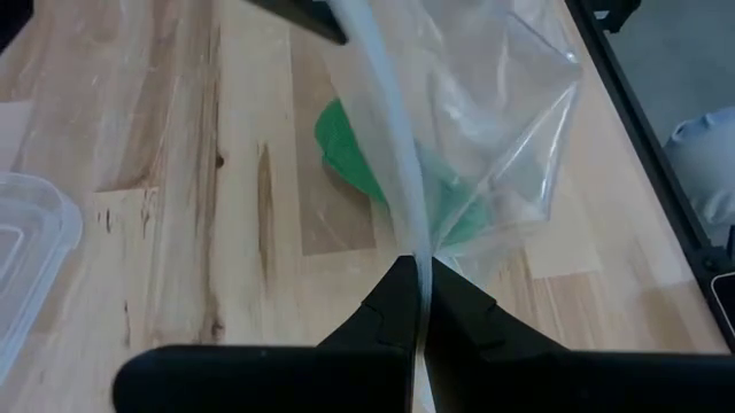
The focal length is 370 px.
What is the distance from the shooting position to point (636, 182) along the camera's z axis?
243 millimetres

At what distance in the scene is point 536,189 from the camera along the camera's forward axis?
9.13 inches

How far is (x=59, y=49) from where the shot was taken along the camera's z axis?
27.6cm

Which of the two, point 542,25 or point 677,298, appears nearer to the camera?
point 677,298

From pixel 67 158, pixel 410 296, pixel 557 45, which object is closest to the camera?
pixel 410 296

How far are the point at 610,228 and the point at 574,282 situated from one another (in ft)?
0.148

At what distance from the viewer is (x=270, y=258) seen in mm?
217

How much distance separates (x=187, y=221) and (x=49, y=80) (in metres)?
0.161

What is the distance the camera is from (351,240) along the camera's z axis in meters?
0.223

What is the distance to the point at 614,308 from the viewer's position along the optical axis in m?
0.210

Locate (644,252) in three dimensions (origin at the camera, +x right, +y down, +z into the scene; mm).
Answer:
(167, 26, 224)

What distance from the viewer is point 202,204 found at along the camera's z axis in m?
0.230

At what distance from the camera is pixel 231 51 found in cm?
28.0

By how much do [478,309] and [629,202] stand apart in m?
0.223

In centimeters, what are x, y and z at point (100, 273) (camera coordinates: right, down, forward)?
(-15.6, 3.6, 21.2)

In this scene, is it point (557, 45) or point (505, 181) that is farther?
point (557, 45)

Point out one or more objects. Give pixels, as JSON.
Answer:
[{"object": "clear bag", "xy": [505, 126]}]

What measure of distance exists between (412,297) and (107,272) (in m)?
0.210
